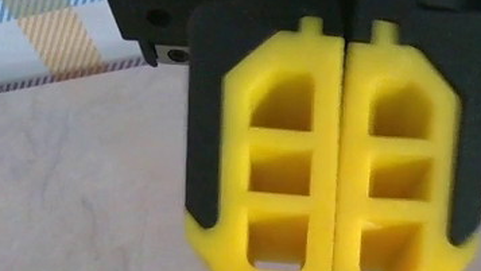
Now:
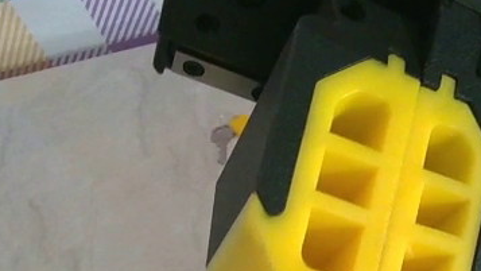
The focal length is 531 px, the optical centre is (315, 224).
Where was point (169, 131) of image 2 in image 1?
hidden
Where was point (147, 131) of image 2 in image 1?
hidden
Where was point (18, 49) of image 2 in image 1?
[77, 53]
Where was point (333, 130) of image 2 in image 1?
moved
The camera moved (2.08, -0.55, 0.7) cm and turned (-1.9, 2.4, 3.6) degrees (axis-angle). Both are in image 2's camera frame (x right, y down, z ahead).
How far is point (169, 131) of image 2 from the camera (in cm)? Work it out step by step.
Same point in image 1: hidden, so can't triangulate
Depth by eye ~ 54.5 cm
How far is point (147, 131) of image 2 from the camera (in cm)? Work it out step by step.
Same point in image 1: hidden, so can't triangulate
Depth by eye ~ 55.3 cm
